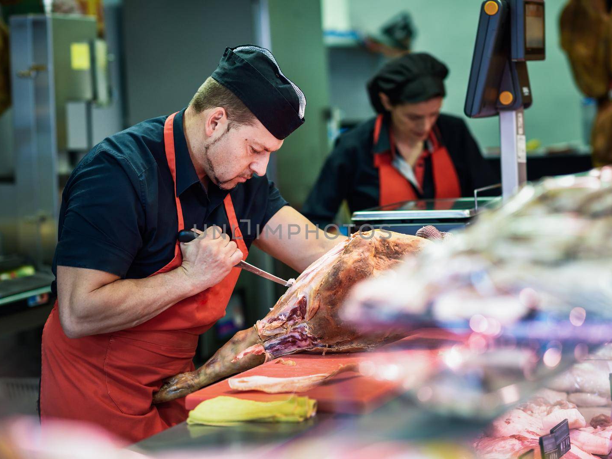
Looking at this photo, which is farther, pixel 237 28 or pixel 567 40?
pixel 567 40

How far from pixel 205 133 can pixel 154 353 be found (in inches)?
27.0

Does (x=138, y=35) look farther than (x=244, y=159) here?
Yes

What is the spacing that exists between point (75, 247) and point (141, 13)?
362cm

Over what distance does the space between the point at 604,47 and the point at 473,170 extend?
272 centimetres

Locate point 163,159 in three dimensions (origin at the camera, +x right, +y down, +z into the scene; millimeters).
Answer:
(-443, -218, 2204)

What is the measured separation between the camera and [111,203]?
1981mm

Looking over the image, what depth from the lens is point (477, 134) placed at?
29.3 feet

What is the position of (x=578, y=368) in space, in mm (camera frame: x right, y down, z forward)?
(781, 399, 2052)

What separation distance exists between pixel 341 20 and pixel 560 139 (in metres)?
3.08

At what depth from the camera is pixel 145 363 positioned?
2100mm

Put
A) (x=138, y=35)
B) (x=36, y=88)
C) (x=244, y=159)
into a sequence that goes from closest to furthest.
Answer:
(x=244, y=159) < (x=36, y=88) < (x=138, y=35)

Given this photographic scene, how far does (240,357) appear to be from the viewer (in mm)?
1953

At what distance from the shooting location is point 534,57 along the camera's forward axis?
7.79ft

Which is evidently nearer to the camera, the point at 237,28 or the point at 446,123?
the point at 446,123

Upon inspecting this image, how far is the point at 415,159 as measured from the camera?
372 cm

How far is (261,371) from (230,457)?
58 centimetres

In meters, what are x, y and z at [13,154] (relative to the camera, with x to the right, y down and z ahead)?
(-1.91, -0.49, 4.60)

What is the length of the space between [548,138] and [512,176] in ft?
21.7

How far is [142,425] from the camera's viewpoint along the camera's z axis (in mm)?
2012

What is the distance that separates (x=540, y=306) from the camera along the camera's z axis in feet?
3.35

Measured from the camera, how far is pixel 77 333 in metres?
2.00

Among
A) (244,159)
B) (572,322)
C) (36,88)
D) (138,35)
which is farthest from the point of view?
(138,35)
